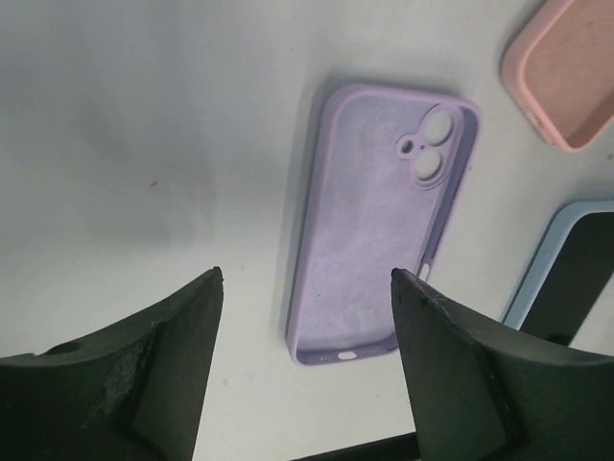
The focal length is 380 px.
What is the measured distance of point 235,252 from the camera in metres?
0.172

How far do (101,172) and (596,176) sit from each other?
0.883ft

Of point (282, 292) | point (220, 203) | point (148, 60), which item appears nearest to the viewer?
point (148, 60)

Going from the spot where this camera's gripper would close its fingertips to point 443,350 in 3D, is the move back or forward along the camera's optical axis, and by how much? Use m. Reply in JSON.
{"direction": "back", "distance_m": 0.059}

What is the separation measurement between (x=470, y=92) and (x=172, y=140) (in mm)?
132

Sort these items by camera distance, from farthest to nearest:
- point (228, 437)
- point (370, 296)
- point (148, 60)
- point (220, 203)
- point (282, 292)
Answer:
point (228, 437), point (370, 296), point (282, 292), point (220, 203), point (148, 60)

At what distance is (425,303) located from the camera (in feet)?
0.341

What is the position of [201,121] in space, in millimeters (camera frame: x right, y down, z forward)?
(-40, -42, 139)

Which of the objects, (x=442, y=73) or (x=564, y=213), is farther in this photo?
(x=564, y=213)

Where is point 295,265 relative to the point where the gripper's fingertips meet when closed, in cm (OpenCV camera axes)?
(-0.6, -0.2, 3.7)

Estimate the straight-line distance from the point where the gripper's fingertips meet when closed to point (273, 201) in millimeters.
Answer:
38

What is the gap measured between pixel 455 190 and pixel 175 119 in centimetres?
13.8

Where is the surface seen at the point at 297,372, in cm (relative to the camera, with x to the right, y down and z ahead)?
(-0.8, 8.4, 22.7)

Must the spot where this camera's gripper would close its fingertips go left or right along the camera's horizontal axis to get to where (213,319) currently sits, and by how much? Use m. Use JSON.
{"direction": "left", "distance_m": 0.033}

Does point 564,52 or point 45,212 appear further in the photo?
point 564,52

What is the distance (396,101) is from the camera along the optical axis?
16.0 cm

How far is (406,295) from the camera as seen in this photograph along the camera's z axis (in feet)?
0.410

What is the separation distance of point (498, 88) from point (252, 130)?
11.7 cm

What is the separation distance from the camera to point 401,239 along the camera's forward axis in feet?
0.659

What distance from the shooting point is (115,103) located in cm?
12.7

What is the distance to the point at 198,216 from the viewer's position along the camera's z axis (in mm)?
157

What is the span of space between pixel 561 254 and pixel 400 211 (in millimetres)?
126

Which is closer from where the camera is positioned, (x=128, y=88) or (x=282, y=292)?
(x=128, y=88)

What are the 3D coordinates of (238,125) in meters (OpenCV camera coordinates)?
(-0.028, -0.042, 0.144)

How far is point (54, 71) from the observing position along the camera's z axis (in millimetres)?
117

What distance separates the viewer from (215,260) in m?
0.170

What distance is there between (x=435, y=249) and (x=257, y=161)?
11.5 centimetres
